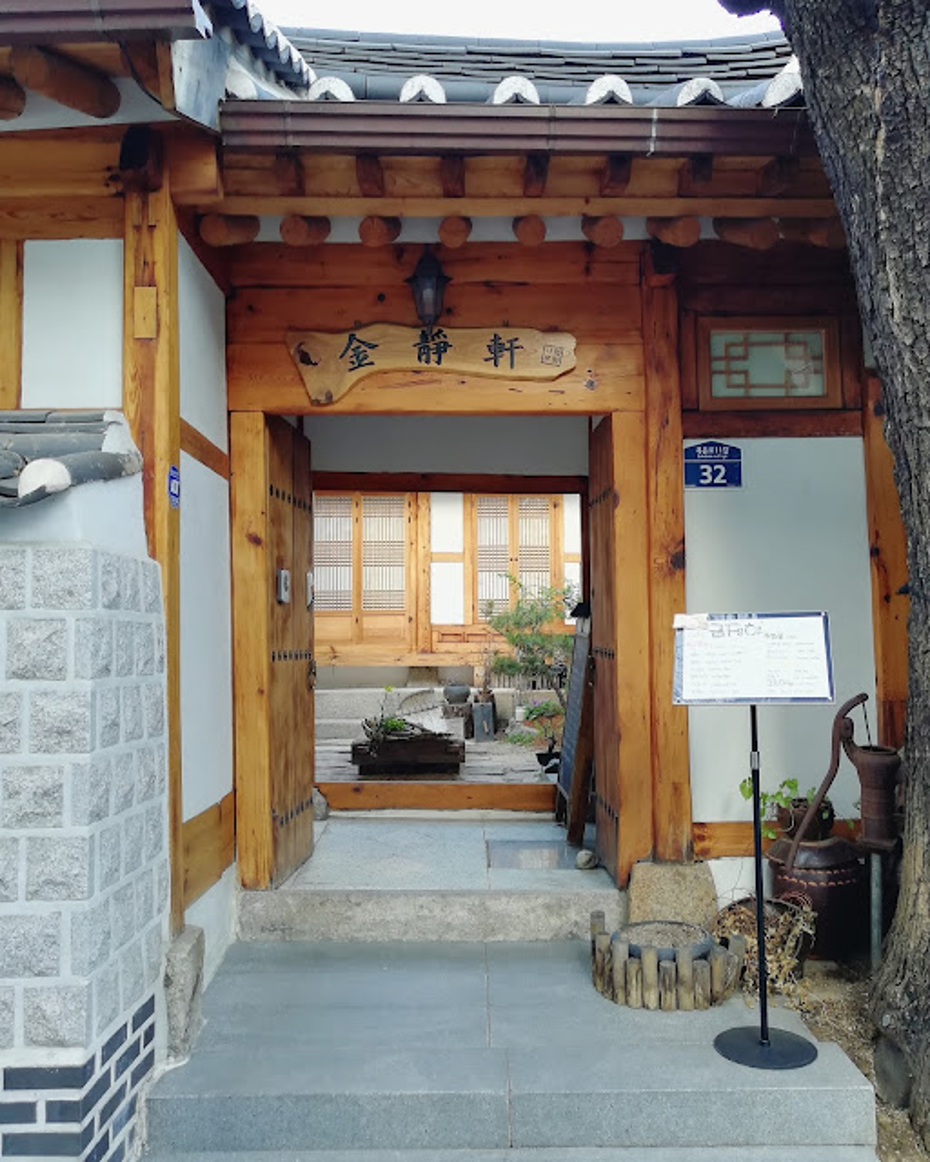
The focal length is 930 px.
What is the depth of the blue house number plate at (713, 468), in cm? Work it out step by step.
Edges: (684, 464), (742, 464)
True size: about 26.5 cm
Size in the image = 742 - 684 = 58 px
Distance from the camera = focal length * true size / size in the image = 930 * 26.5 / 58 = 424.9 cm
